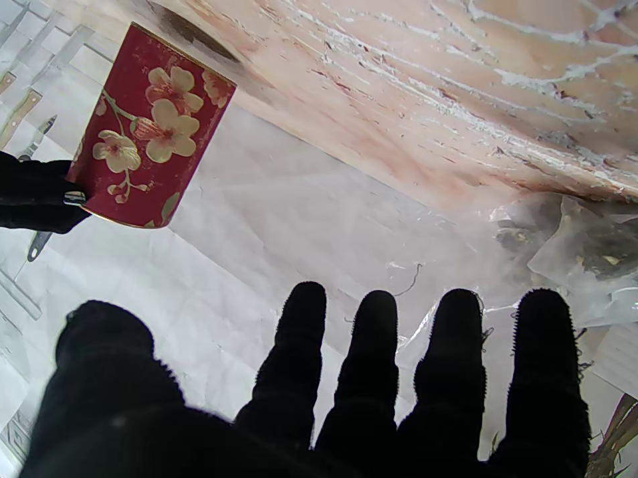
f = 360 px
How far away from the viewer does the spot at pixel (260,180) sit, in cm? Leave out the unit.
59.3
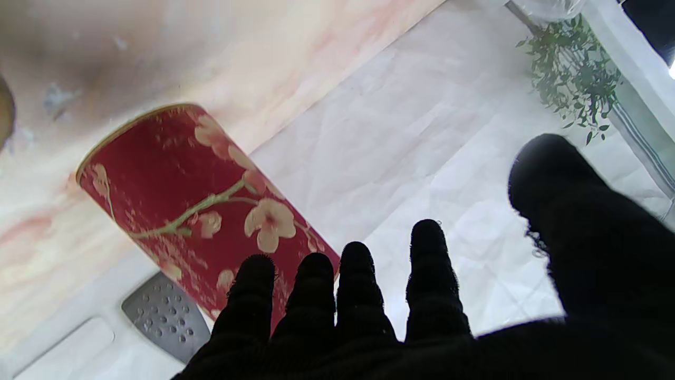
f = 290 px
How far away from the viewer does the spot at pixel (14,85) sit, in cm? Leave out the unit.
11.0
